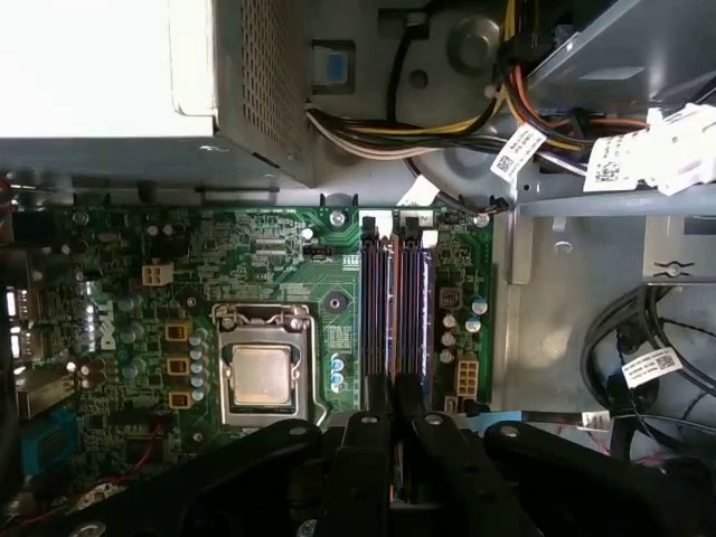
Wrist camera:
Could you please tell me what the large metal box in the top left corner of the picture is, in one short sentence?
It is the computer's power supply.
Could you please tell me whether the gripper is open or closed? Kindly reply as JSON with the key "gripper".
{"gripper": "closed"}
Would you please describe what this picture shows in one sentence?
A black gripper reaches into an open desktop computer case, over a green circuit board with a silver processor, memory slots and bundles of cables.
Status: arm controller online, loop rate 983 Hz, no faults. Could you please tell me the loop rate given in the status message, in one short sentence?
The loop rate is 983 Hz.
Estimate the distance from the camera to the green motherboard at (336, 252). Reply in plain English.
8.9 inches or so.
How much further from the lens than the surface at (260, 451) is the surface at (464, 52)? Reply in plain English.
The gap is 4.9 inches.
